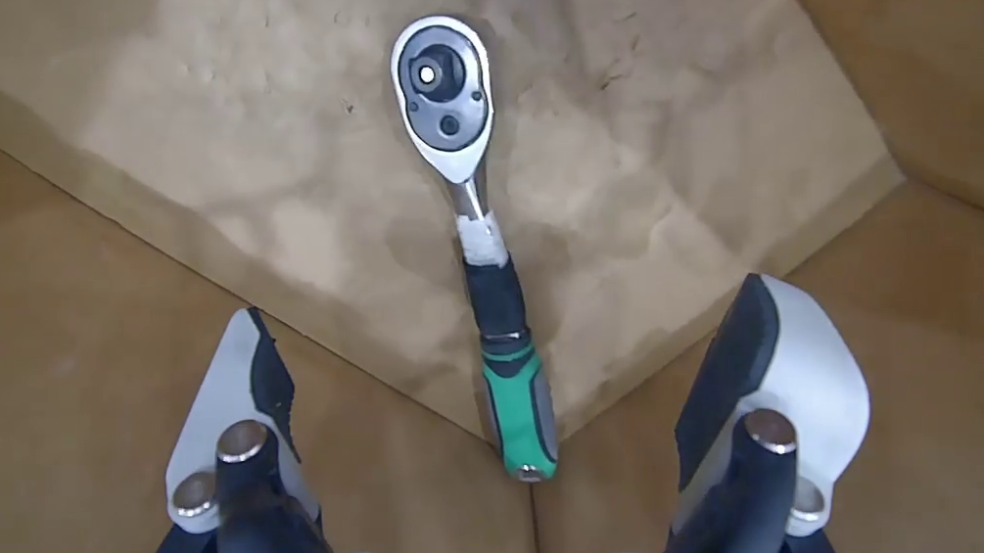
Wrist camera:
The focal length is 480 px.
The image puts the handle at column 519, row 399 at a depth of 0.203 m.
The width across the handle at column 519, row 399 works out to 0.024 m.
